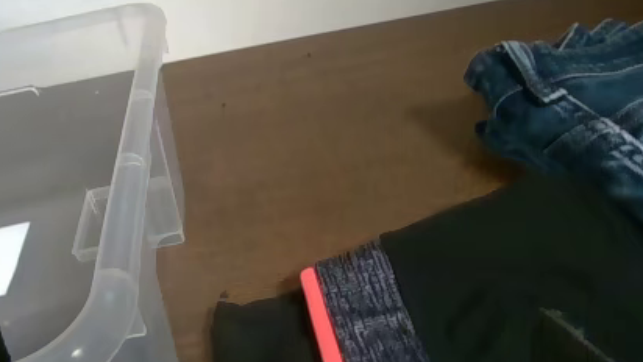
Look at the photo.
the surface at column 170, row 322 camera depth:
28 cm
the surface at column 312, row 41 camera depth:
59 cm
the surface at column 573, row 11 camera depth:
59 cm
